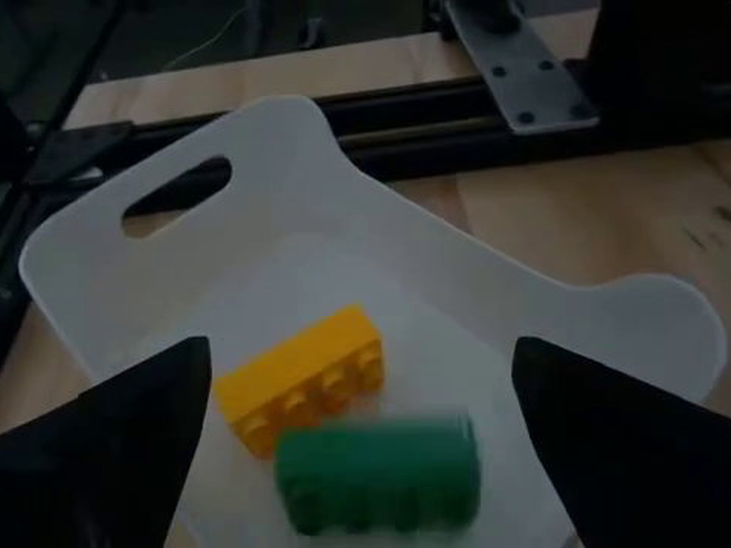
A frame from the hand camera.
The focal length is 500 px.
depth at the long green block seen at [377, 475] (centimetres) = 14.1
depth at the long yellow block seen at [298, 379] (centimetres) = 17.4
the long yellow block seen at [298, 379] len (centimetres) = 6.1
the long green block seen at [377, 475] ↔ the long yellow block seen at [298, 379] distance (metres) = 0.046
